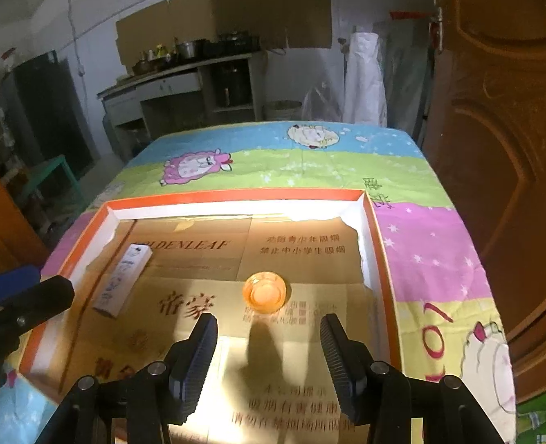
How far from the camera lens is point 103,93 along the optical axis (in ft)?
4.645

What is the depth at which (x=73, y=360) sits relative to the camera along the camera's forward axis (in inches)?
5.78

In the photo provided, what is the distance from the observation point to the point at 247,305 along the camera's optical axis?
0.589ft

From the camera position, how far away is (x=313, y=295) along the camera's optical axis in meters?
0.182

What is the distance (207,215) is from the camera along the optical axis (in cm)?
26.7

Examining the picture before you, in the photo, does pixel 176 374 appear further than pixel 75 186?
No

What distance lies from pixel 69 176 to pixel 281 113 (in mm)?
1476

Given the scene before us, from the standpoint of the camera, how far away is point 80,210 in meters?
1.370

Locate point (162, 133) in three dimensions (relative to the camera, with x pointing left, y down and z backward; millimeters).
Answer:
(856, -719, -1778)

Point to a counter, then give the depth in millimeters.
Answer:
(177,77), 1359 millimeters

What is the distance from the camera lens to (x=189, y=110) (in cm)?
166.7

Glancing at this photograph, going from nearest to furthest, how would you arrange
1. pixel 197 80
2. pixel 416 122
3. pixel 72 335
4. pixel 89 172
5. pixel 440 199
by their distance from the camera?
1. pixel 72 335
2. pixel 440 199
3. pixel 416 122
4. pixel 197 80
5. pixel 89 172

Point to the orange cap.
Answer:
[265,291]

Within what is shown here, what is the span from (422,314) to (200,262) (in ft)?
0.636

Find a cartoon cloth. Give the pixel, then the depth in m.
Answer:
[431, 260], 0.201 m

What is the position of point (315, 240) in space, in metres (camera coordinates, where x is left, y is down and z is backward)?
(-0.039, 0.016, -0.225)

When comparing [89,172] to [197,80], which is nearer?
[197,80]

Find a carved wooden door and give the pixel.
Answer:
(521,157)

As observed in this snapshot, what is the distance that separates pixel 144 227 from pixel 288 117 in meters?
1.600

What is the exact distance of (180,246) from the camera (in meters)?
0.237

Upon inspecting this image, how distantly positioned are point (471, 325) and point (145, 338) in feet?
0.869
